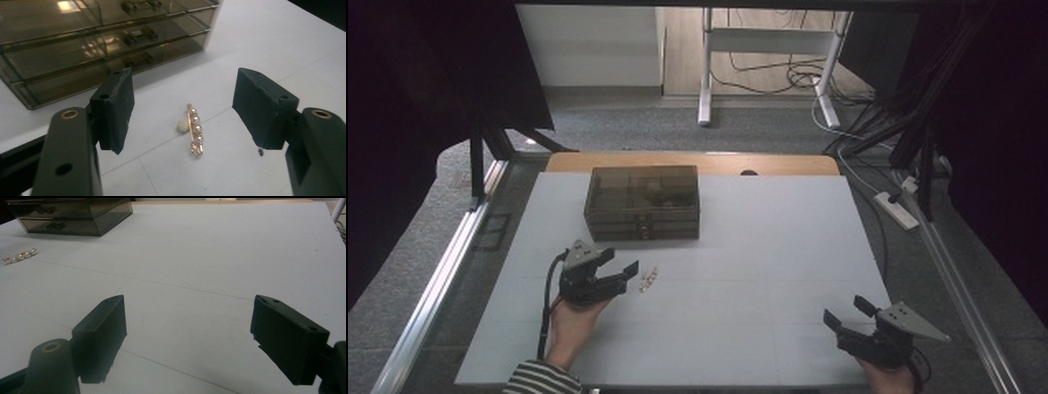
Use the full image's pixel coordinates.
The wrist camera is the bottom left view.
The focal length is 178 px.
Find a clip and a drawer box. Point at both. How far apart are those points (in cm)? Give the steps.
Clip: at (19, 256), depth ~ 31.9 cm
Drawer box: at (73, 213), depth ~ 33.6 cm
Offset in the image plane ~ 12.3 cm
Depth offset = 33.6 - 31.9 = 1.7 cm
Distance = sqrt(offset in the image plane**2 + depth offset**2) = sqrt(12.3**2 + 1.7**2) = 12.4 cm
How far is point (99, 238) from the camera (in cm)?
34.7
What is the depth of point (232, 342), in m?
0.149
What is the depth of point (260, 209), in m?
0.351
